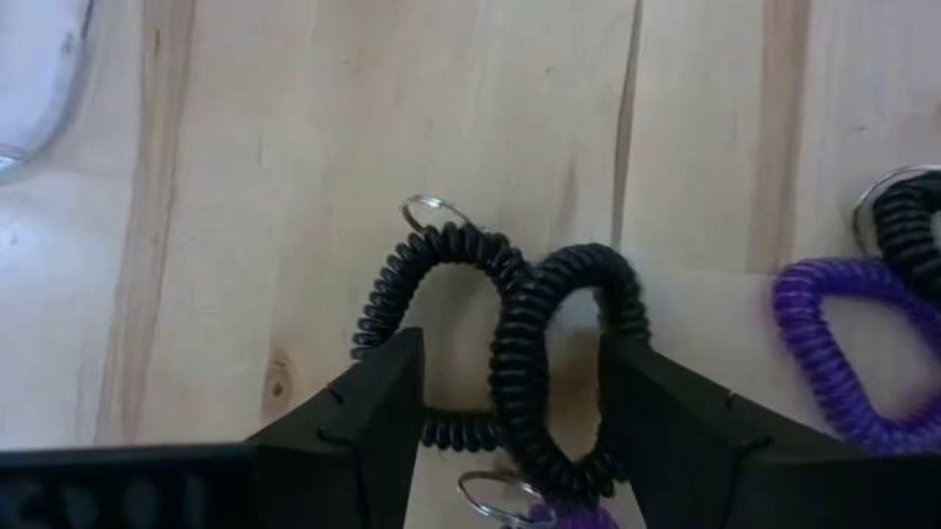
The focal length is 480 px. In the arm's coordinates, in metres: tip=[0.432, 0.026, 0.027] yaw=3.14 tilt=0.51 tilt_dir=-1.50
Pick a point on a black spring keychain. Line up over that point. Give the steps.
Black spring keychain: at (500, 346)
Where the gripper would land: (518, 350)
Error right in the image ≈ -0.005 m
Error up in the image ≈ 0.001 m
Image right, in the arm's axes = (cos(yaw), sin(yaw)) = (cos(3.14), sin(3.14)) = (-1.000, 0.002)
Image up, in the arm's axes = (-sin(yaw), cos(yaw)) = (-0.002, -1.000)
Move = error right × image right + error up × image up = -0.005 × (-1.000, 0.002) + 0.001 × (-0.002, -1.000) = (0.005, -0.001) m
Target = tip + move = (0.432, 0.026) + (0.005, -0.001) = (0.437, 0.025) m
Length of the move = √(0.005² + (-0.001)²) = 0.005 m
Lined up before the move (within 0.02 m)? 0.005 < 0.02, so yes
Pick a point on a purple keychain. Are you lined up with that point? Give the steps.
Purple keychain: at (831, 353)
Where the gripper would land: (518, 350)
Error right in the image ≈ 0.074 m
Error up in the image ≈ -0.002 m
Image right, in the arm's axes = (cos(yaw), sin(yaw)) = (cos(3.14), sin(3.14)) = (-1.000, 0.002)
Image up, in the arm's axes = (-sin(yaw), cos(yaw)) = (-0.002, -1.000)
Move = error right × image right + error up × image up = 0.074 × (-1.000, 0.002) + (-0.002) × (-0.002, -1.000) = (-0.074, 0.002) m
Target = tip + move = (0.432, 0.026) + (-0.074, 0.002) = (0.358, 0.028) m
Length of the move = √((-0.074)² + 0.002²) = 0.074 m
Lined up (within 0.02 m)? 0.074 ≥ 0.02, so no
